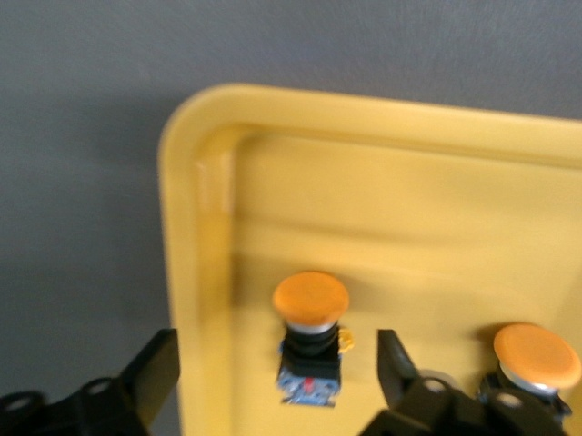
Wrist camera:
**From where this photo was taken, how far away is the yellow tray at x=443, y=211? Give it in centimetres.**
The camera is 18.1 centimetres from the yellow tray at x=443, y=211.

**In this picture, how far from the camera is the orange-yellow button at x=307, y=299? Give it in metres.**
The camera is 0.184 metres from the orange-yellow button at x=307, y=299.

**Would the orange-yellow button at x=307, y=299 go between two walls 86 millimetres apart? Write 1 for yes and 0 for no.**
1

